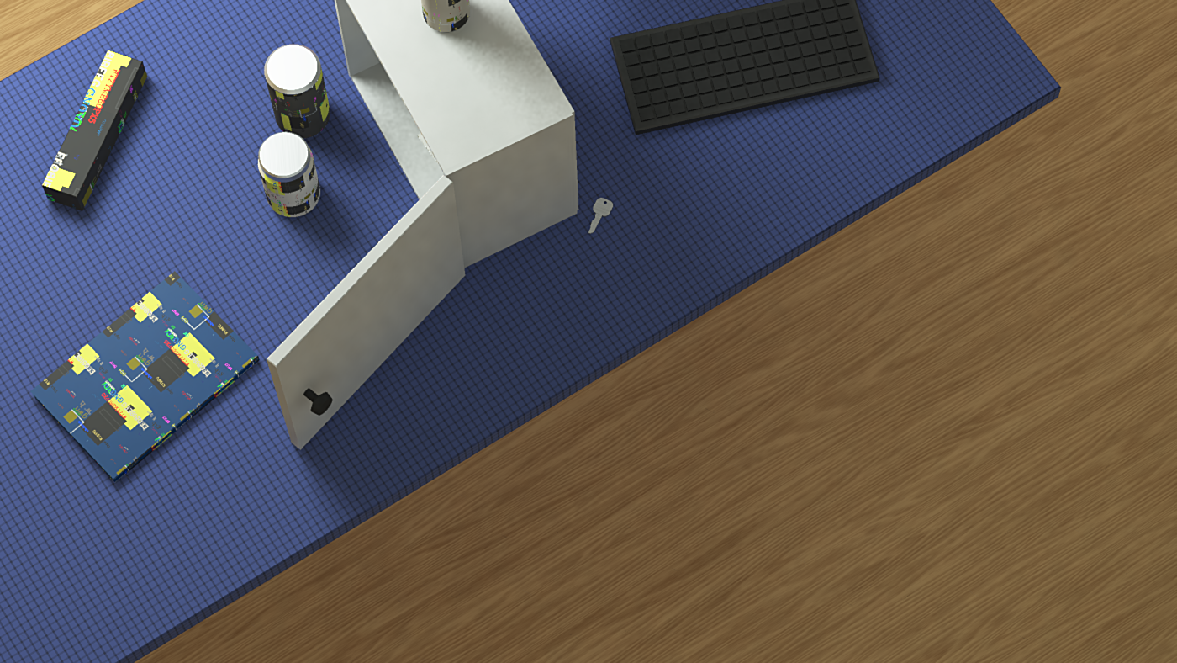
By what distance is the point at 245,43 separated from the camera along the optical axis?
11.896ft

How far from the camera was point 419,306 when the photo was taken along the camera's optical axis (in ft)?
11.274

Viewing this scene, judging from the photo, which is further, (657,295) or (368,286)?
(657,295)

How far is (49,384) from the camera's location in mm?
3443

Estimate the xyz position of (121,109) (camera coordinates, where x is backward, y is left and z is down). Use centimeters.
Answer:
(-355.7, 55.5, -26.3)

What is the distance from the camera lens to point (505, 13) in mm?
3348

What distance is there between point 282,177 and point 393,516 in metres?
0.800

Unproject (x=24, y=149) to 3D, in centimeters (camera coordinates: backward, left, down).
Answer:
(-357.5, 67.3, -21.7)

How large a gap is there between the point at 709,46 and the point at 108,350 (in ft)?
2.623

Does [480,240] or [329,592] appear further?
[329,592]

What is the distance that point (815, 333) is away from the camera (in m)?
4.202

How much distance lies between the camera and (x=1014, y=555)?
13.352ft

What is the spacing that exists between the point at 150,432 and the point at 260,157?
1.110ft

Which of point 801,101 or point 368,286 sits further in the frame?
point 801,101

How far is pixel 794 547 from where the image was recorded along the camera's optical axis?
407.9 cm

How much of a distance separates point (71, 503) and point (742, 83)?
3.053ft

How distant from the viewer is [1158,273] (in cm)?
422.9
